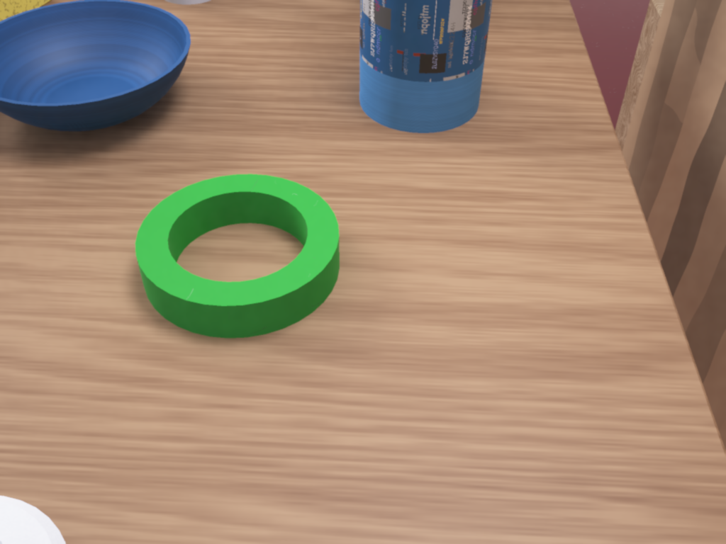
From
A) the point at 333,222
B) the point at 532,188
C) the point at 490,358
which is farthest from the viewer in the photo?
the point at 532,188

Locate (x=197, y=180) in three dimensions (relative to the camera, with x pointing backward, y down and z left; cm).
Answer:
(-50.1, -5.9, 10.6)

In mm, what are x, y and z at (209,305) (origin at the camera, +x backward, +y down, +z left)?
(-387, 17, 76)

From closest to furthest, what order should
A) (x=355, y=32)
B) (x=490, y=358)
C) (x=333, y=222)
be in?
(x=490, y=358), (x=333, y=222), (x=355, y=32)

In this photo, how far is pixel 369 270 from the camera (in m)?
0.441

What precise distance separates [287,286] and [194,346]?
0.186 ft

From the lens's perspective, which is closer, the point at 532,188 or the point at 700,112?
the point at 532,188

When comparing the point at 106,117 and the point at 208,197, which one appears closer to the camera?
the point at 208,197

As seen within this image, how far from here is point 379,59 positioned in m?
0.519

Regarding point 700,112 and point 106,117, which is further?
point 700,112

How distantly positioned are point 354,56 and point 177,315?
0.309m

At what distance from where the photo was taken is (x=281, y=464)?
0.349 meters

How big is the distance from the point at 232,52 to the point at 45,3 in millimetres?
195

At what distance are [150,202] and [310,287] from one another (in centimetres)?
14.2

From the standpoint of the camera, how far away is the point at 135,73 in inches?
23.24

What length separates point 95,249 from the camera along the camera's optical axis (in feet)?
1.483

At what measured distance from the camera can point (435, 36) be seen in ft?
1.624

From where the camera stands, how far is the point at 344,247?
0.456 m

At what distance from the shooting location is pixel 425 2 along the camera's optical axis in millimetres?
480

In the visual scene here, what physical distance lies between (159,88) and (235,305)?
0.203 m

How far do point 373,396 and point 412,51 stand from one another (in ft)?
0.788

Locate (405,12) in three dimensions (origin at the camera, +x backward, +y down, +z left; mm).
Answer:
(-487, -162, -26)

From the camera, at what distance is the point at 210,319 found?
0.395m
